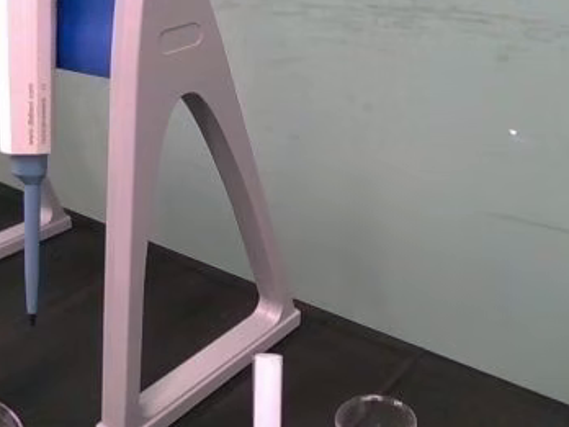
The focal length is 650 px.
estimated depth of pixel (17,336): 468 mm
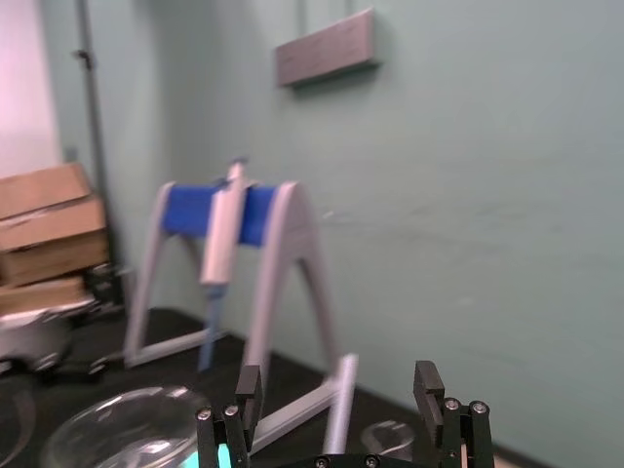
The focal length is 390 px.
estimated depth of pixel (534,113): 562 mm
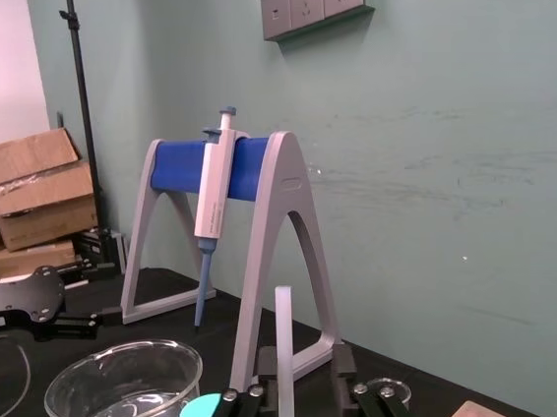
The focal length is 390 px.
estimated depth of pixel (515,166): 571 mm
